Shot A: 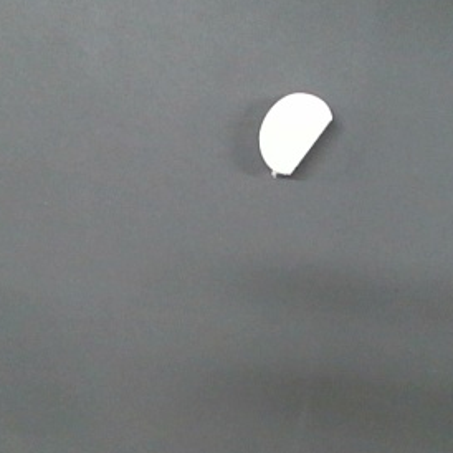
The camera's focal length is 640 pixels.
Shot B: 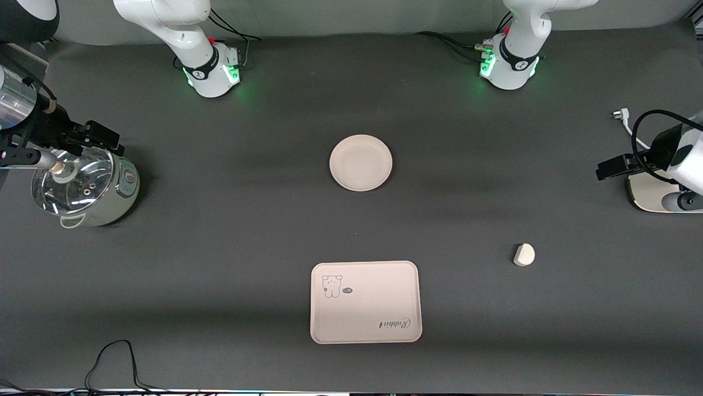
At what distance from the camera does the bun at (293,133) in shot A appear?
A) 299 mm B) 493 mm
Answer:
B
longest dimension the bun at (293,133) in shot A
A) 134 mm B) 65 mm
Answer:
B
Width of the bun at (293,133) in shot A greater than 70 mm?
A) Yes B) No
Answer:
B
